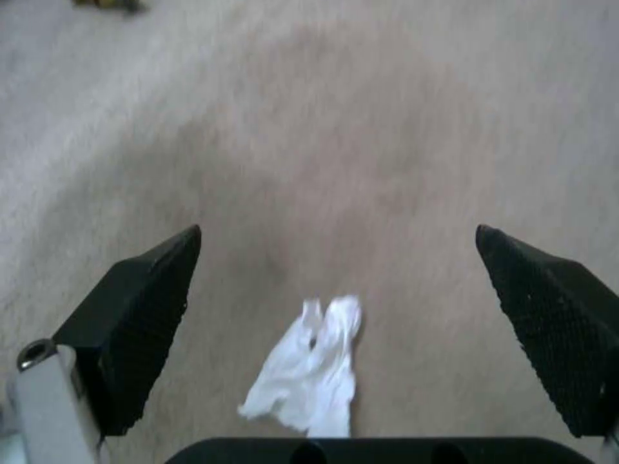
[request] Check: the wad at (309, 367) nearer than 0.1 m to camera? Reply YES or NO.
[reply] NO
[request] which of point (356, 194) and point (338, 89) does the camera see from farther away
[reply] point (338, 89)
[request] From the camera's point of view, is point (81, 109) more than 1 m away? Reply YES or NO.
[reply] NO
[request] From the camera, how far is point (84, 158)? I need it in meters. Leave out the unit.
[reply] 0.361
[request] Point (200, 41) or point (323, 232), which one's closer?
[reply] point (323, 232)
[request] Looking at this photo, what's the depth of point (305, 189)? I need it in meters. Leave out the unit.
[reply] 0.301
